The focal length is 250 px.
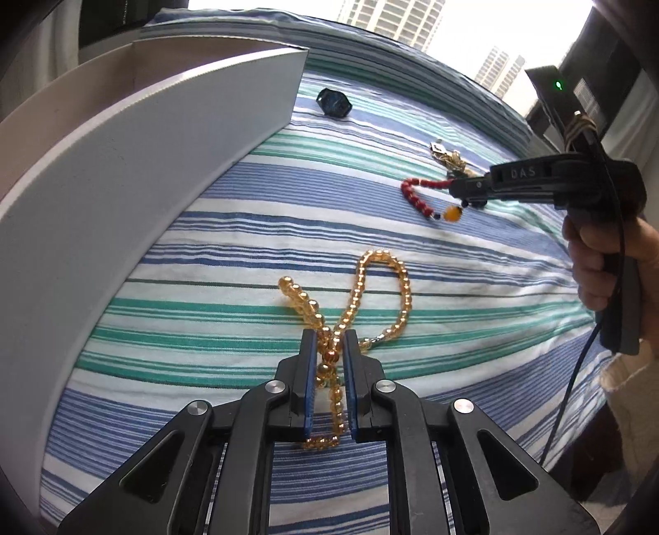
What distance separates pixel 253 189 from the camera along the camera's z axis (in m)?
0.19

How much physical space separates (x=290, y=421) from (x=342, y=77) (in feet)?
1.91

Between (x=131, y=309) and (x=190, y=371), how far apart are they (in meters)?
0.05

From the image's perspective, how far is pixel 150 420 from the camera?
9.2 cm

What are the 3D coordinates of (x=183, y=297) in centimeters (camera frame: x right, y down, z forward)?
(-8.2, 1.4, 13.2)

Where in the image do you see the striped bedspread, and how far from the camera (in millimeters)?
(206, 255), 149 millimeters

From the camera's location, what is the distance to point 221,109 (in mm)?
144

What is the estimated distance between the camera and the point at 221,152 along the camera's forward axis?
174 mm

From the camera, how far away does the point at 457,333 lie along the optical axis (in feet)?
0.55

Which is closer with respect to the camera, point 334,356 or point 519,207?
point 334,356

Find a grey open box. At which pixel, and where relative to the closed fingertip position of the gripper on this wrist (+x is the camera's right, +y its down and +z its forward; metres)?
(144, 144), offset (-0.097, -0.105, -0.032)

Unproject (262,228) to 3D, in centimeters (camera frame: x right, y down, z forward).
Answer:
(-4.3, -3.2, 17.1)

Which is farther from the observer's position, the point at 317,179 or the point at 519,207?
the point at 519,207

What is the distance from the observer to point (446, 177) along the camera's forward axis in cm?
29.2

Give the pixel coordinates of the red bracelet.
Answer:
(412, 195)

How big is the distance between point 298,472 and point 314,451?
0.01 m

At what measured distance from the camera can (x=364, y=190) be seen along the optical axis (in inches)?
8.75

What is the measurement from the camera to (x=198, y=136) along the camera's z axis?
0.14 m

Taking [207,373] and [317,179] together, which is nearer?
[207,373]

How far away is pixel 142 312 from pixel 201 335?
0.04 metres
